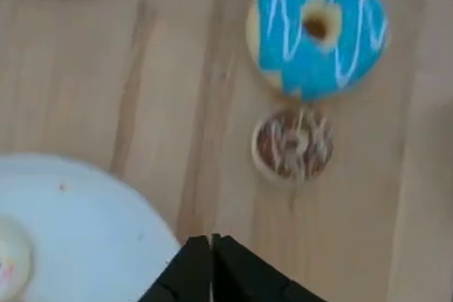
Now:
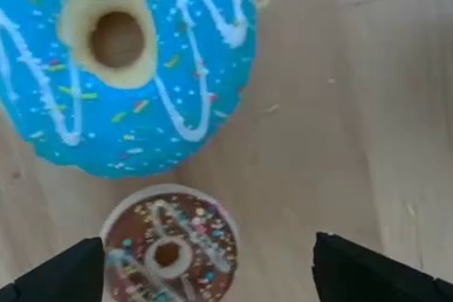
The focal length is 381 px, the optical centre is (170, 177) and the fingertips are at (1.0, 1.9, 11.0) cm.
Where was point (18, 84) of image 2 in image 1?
[275, 23]
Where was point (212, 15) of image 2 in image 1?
[370, 32]
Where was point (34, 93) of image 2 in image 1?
[281, 30]
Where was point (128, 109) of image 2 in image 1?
[318, 55]
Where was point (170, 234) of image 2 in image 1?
[303, 128]
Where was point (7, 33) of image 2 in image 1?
[280, 1]
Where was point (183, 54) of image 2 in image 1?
[350, 44]
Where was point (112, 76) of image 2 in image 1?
[314, 41]
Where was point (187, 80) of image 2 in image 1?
[348, 56]
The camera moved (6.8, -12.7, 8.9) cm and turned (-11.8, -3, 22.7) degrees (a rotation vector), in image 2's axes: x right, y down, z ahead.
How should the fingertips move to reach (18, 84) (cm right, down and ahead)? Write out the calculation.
In image 1: (275, 23)
Lens distortion: small
Corrected for the turn = (275, 23) rotated by (11.8, 3, -22.7) degrees = (217, -118)
Shift in y = -118 - 84 = -202 px
Pixels from centre = -118 - 177 = -295 px
Depth = (focal length * move down - pixels from centre * move ahead) / shift = (381 * (-12.7) - (-295) * 8.9) / (-202) = (-4838.7 - (-2625.5)) / (-202) = -2213.2 / (-202) = 11.0 cm
Right of the camera = (x - centre x) * depth / focal length = (18 - 170) * 11.0 / 381 = -4.4 cm
Down from the camera = (y - centre y) * depth / focal length = (84 - 177) * 11.0 / 381 = -2.7 cm
Offset = (right, down, depth) - fingertips = (-4.4, -2.7, 11.0) - (1.0, 1.9, 11.0) = (-5.4, -4.6, 0.0) cm
If I closed now, would that point be between the fingertips? no
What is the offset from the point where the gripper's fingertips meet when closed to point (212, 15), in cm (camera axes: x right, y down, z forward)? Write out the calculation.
In image 1: (370, 32)
Lens distortion: small
Corrected for the turn = (370, 32) rotated by (11.8, 3, -22.7) degrees = (324, -156)
Shift in y = -156 - 15 = -171 px
Pixels from centre = -156 - 177 = -333 px
Depth = (focal length * move down - pixels from centre * move ahead) / shift = (381 * (-12.7) - (-333) * 8.9) / (-171) = (-4838.7 - (-2963.7)) / (-171) = -1875 / (-171) = 11.0 cm
Right of the camera = (x - centre x) * depth / focal length = (212 - 170) * 11.0 / 381 = 1.2 cm
Down from the camera = (y - centre y) * depth / focal length = (15 - 177) * 11.0 / 381 = -4.7 cm
Offset = (right, down, depth) - fingertips = (1.2, -4.7, 11.0) - (1.0, 1.9, 11.0) = (0.2, -6.6, 0.0) cm
If I closed now, would that point be between the fingertips? no
